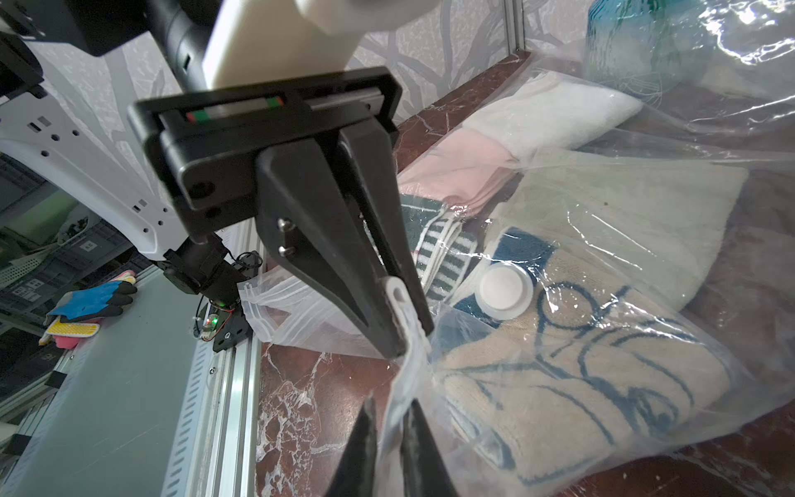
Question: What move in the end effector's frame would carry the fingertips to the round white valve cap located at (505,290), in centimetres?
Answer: 10.8 cm to the right; 6.2 cm down; 15.9 cm forward

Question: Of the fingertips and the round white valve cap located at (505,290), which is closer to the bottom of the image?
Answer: the fingertips

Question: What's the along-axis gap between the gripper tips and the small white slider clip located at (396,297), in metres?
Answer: ~0.028 m

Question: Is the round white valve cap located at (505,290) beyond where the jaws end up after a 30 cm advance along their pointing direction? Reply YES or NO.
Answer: NO

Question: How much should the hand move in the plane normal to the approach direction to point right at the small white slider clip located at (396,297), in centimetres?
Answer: 0.2 cm to the right; 2.3 cm up

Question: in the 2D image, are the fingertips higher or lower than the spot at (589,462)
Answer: higher

